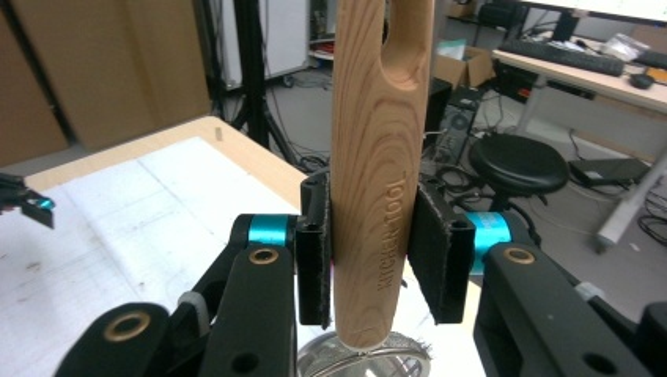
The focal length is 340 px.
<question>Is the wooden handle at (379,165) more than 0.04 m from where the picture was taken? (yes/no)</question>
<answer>yes</answer>
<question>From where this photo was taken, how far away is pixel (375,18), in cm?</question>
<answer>It's roughly 6.8 cm from the lens.</answer>
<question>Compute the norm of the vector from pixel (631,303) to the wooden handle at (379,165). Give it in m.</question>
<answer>~1.647 m</answer>
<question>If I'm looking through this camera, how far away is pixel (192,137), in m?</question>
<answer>The depth is 0.782 m.</answer>
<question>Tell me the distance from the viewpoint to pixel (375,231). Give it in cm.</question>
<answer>Looks like 9.2 cm.</answer>
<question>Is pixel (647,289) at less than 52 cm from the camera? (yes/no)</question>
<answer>no</answer>
